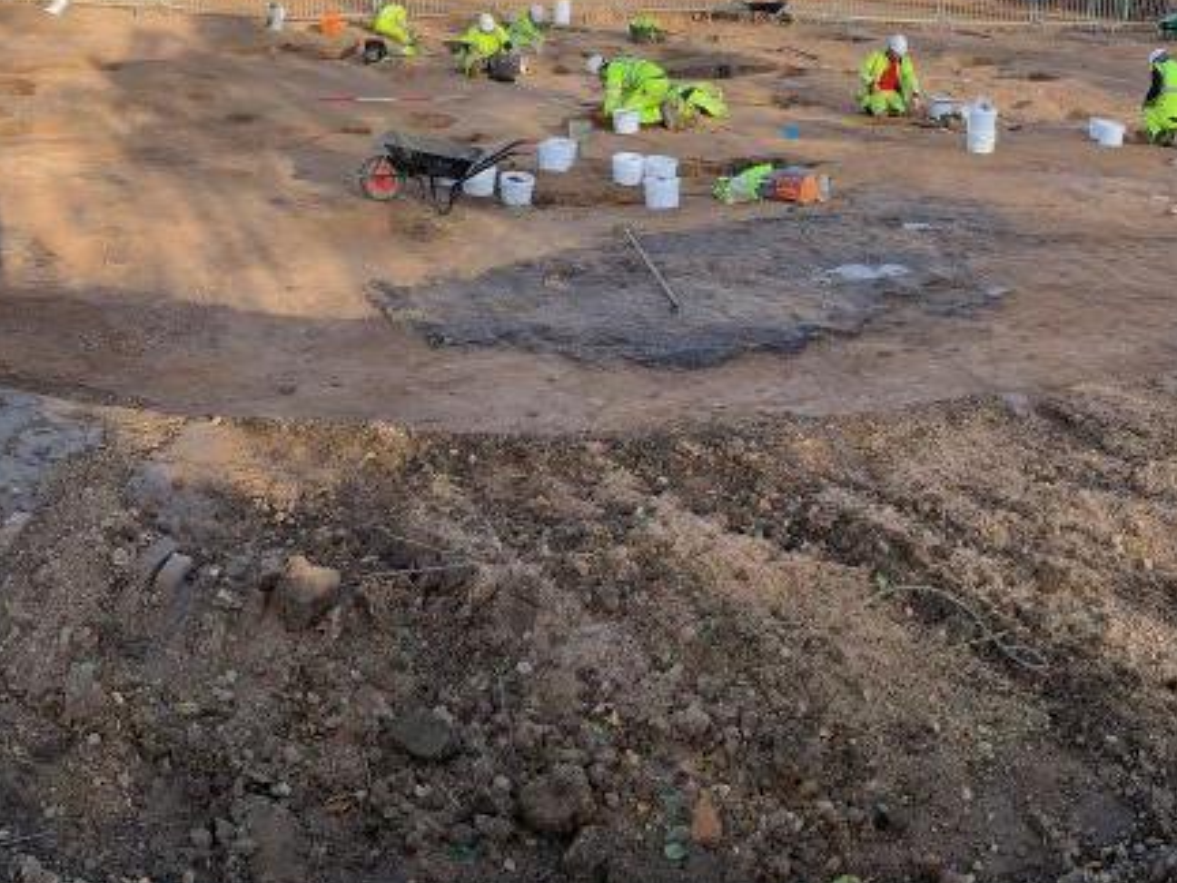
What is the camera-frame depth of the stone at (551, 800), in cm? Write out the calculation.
Edges: (517, 802), (595, 802)
Physical size across the view ≈ 25.6 cm
Apparent size = 595 - 517 = 78 px
Focal length ≈ 1750 px
Distance from the camera = focal length * physical size / apparent size = 1750 * 25.6 / 78 = 574.4 cm
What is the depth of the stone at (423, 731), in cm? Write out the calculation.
Edges: (387, 735), (459, 735)
Physical size across the view ≈ 25.1 cm
Apparent size = 459 - 387 = 72 px
Distance from the camera = focal length * physical size / apparent size = 1750 * 25.1 / 72 = 610.1 cm
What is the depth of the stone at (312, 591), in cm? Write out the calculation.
Edges: (301, 555), (301, 627)
Physical size across the view ≈ 27.3 cm
Apparent size = 627 - 555 = 72 px
Distance from the camera = focal length * physical size / apparent size = 1750 * 27.3 / 72 = 663.5 cm
